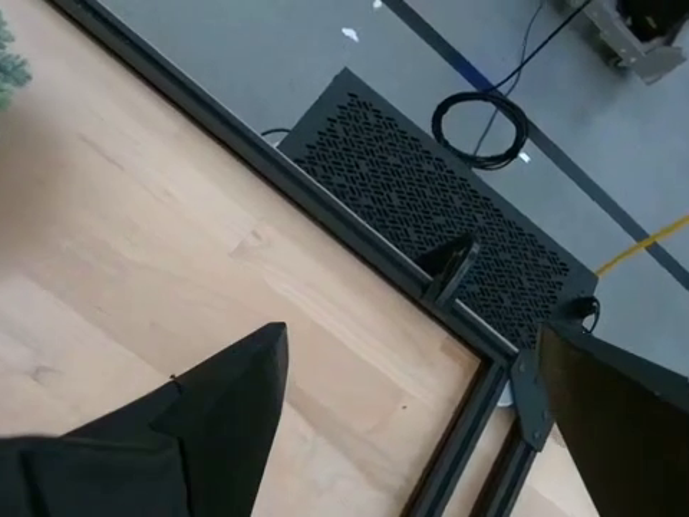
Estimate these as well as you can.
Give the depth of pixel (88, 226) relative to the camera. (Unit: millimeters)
That's 345mm.
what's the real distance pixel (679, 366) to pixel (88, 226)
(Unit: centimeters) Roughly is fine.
approx 187cm
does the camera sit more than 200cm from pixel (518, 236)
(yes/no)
No.
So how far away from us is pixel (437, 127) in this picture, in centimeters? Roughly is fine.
Approximately 139cm.
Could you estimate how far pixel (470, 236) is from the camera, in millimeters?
It's 405mm away.
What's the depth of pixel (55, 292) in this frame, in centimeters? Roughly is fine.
It's 33cm away.
